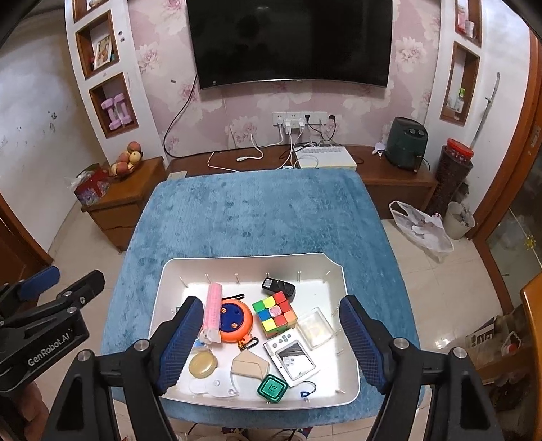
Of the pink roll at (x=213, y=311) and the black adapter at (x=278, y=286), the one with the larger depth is the black adapter.
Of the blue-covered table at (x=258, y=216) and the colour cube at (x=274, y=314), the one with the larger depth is the blue-covered table.
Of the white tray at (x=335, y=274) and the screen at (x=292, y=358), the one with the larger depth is the white tray.
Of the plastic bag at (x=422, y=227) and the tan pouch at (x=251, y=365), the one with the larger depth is the plastic bag.
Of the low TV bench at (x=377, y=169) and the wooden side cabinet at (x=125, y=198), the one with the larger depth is the low TV bench.
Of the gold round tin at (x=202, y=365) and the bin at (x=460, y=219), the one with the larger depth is the bin.
